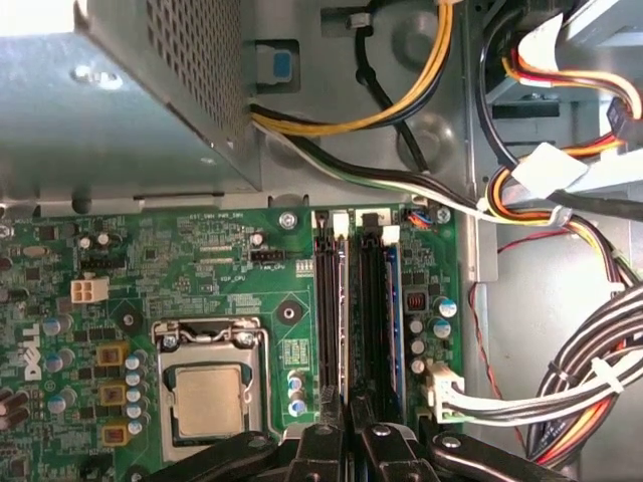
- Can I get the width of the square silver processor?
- approximately 3 cm
